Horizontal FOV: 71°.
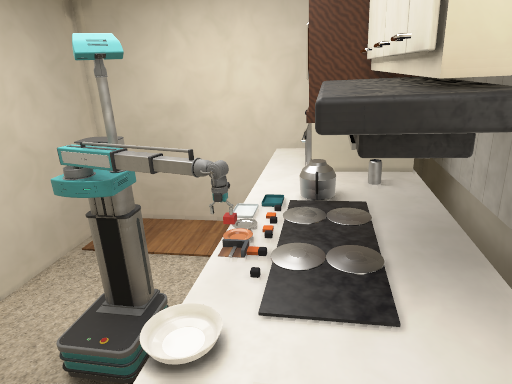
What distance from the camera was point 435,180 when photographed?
316.3 cm

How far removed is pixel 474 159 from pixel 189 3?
113.70 inches

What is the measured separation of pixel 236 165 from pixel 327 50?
1.79 m

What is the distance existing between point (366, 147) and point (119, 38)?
3556 mm

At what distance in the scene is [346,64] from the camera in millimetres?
2452

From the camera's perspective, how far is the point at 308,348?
3.375 feet

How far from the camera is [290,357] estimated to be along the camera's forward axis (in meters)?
1.00

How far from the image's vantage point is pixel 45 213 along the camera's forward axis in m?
3.39

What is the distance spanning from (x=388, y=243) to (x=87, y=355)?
1.74 m

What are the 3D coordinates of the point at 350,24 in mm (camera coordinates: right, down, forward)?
(626, -1110, 2367)

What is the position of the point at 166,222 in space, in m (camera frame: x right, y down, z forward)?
(-1.063, 0.362, 4.245)

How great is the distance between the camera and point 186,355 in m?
1.02

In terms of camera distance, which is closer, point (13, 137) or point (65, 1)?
point (13, 137)

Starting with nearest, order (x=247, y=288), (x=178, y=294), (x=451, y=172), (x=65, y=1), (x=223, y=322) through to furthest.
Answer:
(x=223, y=322) → (x=247, y=288) → (x=451, y=172) → (x=178, y=294) → (x=65, y=1)

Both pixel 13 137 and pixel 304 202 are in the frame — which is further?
pixel 13 137

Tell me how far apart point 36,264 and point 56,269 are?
0.17m

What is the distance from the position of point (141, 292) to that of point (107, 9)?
296.6 centimetres

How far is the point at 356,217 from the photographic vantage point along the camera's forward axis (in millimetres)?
1820

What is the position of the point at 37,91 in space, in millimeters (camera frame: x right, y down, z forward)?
(-2004, -922, 3277)

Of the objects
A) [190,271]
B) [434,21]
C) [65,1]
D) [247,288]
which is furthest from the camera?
[65,1]

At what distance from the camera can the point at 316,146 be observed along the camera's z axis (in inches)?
105.35

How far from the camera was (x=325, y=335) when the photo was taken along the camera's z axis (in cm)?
107.5

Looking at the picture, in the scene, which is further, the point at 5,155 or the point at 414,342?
the point at 5,155
